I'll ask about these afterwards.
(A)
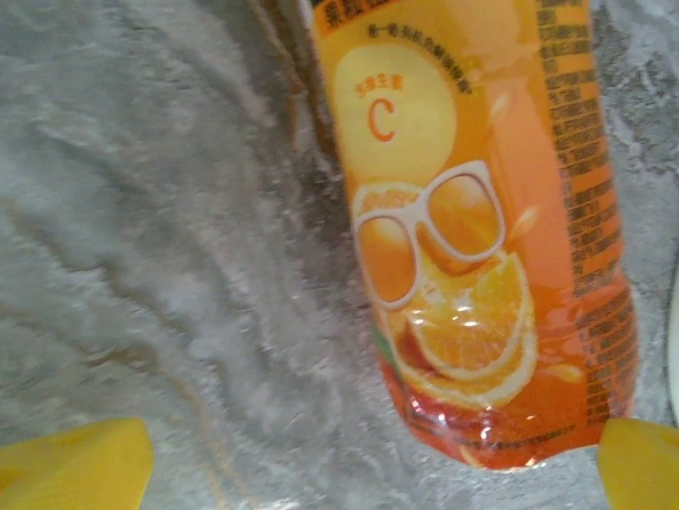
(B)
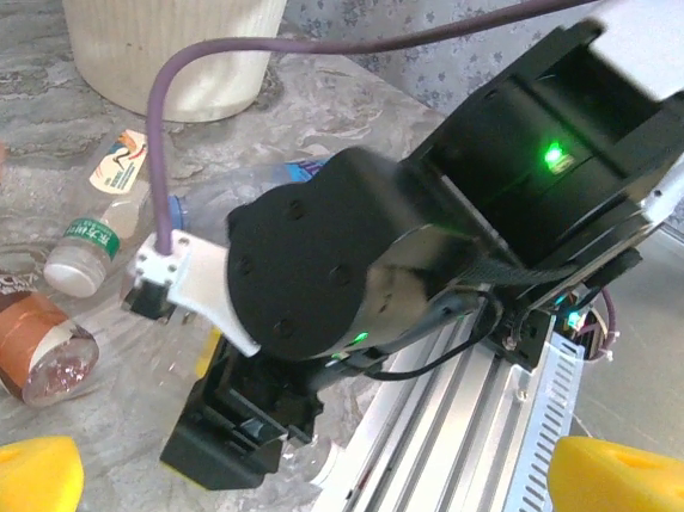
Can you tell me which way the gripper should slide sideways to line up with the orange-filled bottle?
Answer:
Left.
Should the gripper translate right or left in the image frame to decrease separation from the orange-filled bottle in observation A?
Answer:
Right.
